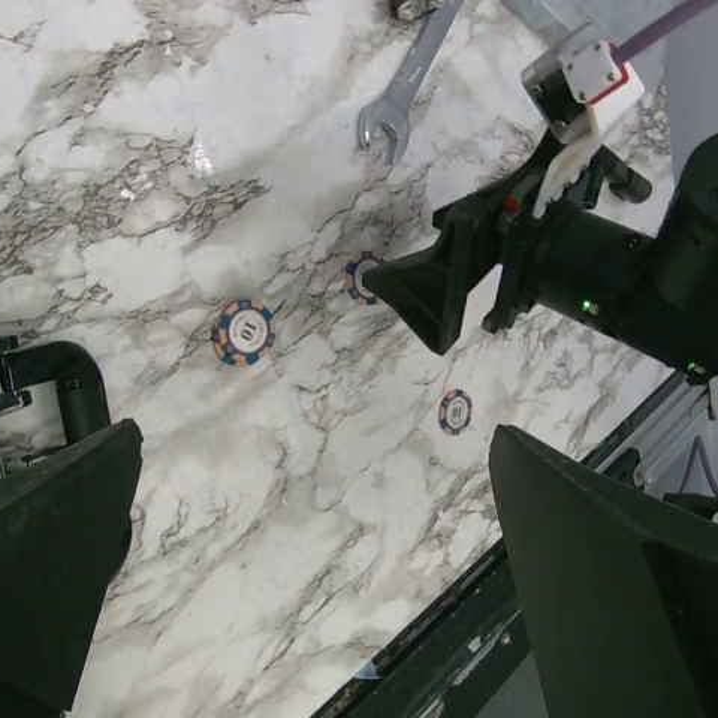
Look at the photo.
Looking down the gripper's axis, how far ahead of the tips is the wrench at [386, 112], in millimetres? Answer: 332 millimetres
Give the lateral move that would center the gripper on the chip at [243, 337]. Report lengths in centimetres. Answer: left by 5.5 centimetres
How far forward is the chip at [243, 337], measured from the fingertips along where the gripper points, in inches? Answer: 6.8 inches
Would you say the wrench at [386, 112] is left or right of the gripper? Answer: right
